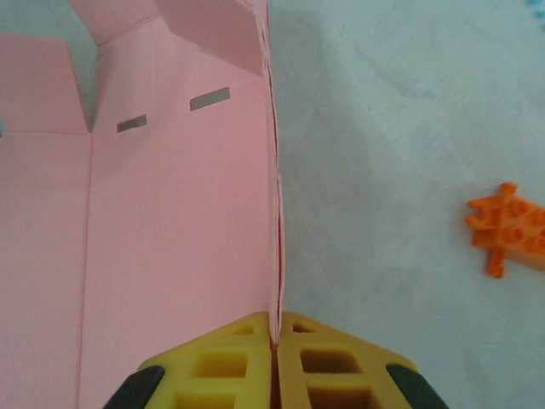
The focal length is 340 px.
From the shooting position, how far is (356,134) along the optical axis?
7.79 inches

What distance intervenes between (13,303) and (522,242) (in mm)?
260

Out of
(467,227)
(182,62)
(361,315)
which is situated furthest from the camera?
(467,227)

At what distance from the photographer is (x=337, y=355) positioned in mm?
71

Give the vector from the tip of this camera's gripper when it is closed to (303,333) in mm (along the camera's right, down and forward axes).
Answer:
(7, -6, -16)

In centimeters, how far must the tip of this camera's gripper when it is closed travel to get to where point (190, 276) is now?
5.7

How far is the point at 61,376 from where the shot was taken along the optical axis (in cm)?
14.7

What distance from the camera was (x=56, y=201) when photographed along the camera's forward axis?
6.32 inches

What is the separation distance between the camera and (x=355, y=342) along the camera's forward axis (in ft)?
0.237

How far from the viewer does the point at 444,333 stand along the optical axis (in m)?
0.188

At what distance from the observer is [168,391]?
0.185ft

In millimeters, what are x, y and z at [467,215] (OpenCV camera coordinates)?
(123, 6, 205)

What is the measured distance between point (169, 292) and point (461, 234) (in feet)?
0.562

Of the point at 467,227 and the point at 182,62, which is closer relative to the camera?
the point at 182,62

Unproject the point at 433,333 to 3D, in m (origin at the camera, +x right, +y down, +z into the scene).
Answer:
(0.093, 0.072, 0.187)

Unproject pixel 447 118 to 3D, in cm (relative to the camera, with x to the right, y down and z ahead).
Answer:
(11.5, -5.6, 21.4)

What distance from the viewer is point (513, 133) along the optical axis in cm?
22.3

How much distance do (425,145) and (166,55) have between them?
6.20 inches

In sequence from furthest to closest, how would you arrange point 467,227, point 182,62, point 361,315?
point 467,227, point 361,315, point 182,62

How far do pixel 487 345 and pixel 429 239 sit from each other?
7.0 cm

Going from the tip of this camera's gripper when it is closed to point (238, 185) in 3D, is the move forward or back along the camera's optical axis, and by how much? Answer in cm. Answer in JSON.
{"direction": "forward", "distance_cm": 4.5}

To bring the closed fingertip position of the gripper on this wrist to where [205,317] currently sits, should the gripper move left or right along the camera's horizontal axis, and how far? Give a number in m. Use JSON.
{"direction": "left", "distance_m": 0.026}

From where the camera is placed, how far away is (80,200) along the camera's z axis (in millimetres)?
163

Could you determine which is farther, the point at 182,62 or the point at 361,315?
the point at 361,315

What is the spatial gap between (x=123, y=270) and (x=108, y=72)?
0.101 metres

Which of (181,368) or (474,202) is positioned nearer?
(181,368)

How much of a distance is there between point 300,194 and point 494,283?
0.432 feet
